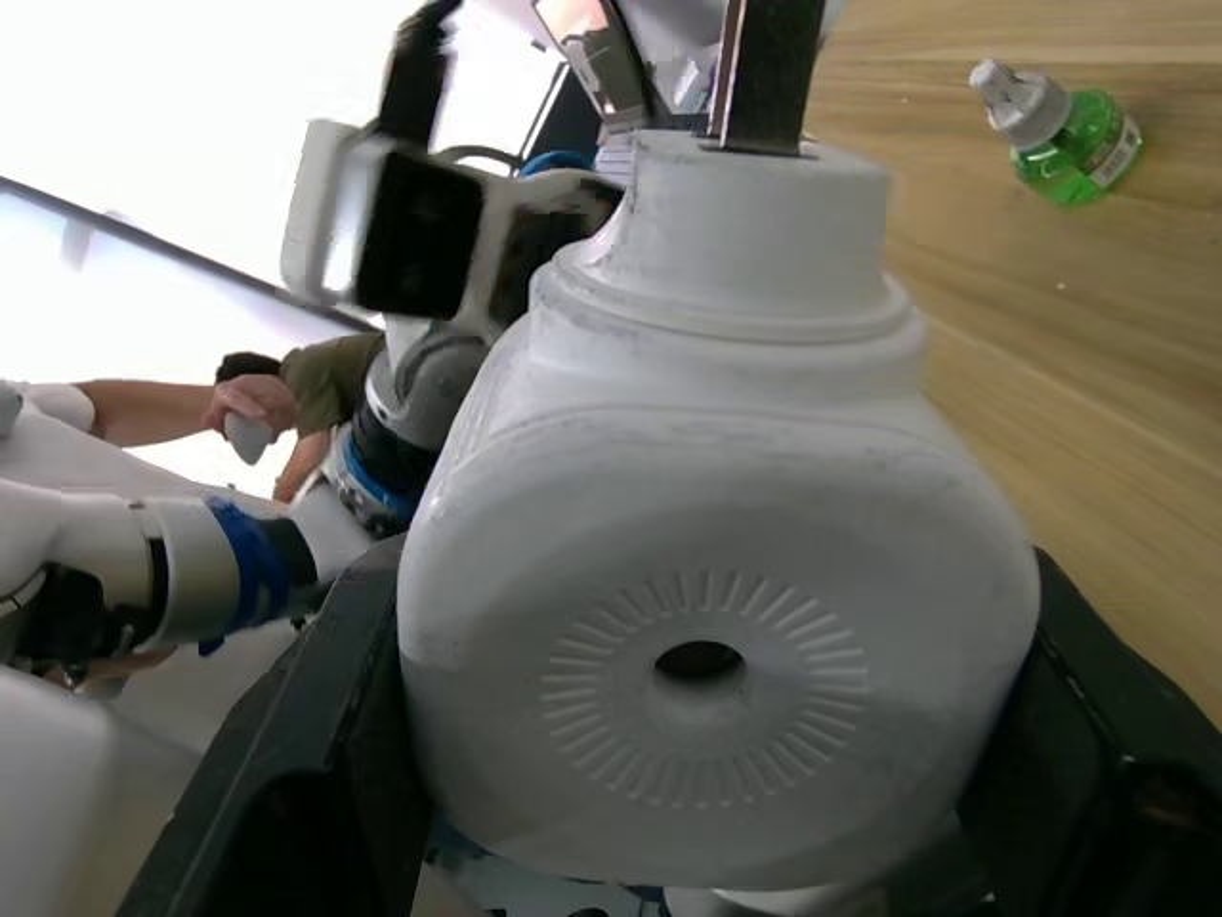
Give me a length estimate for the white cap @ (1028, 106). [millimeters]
47 mm

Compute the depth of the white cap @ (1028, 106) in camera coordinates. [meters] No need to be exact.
0.32 m

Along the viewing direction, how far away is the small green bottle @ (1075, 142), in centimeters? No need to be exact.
33 cm

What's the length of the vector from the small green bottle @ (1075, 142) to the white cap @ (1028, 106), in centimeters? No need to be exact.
3 cm

